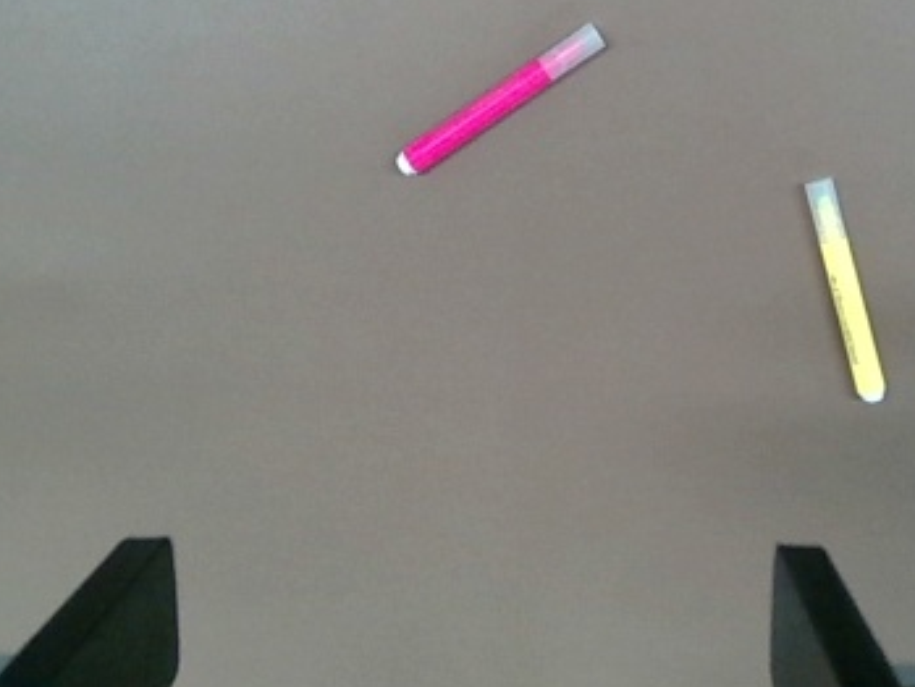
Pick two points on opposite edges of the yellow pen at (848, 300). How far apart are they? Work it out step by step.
True size ~ 13.5 cm
Edge pixels: (818, 179), (874, 403)
Size in the image = sqrt((874 - 818)**2 + (403 - 179)**2) = 231 px
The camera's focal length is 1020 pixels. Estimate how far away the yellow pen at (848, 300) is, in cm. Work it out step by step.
Distance = focal length * true size / size in the image = 1020 * 13.5 / 231 = 59.6 cm
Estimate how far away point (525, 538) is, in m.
0.611
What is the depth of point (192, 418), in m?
0.605
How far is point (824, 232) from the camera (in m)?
0.579
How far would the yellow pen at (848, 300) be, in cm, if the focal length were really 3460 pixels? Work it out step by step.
Distance = focal length * true size / size in the image = 3460 * 13.5 / 231 = 202.2 cm
